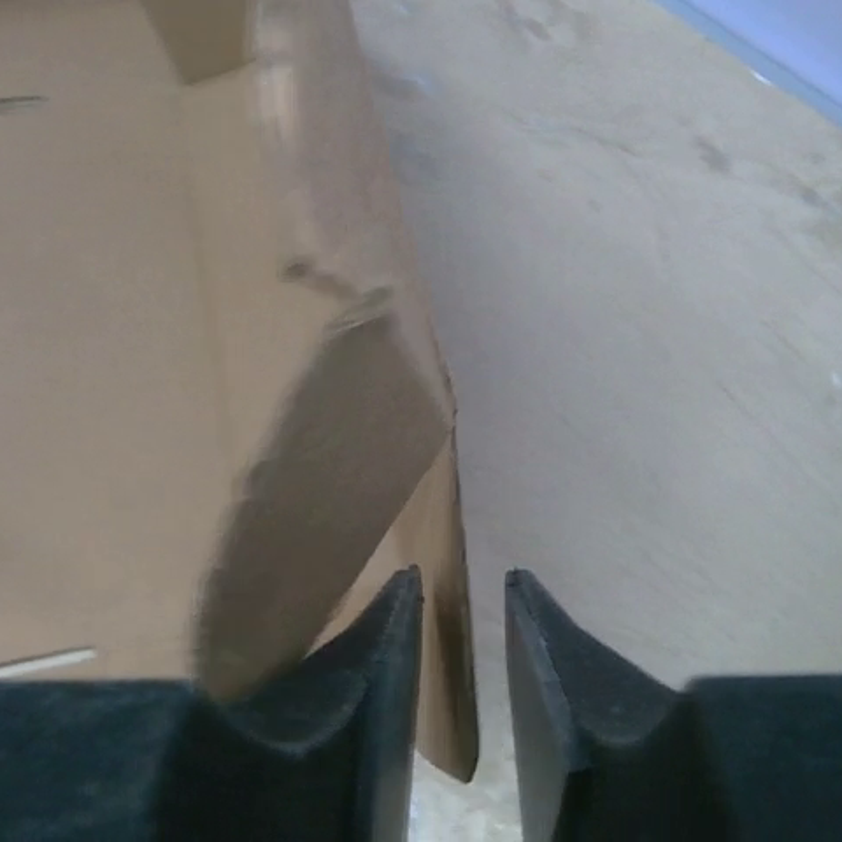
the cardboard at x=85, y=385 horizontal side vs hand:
left
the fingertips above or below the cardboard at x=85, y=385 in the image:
below
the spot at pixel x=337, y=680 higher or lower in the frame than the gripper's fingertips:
lower
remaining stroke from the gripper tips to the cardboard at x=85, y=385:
5.8 inches
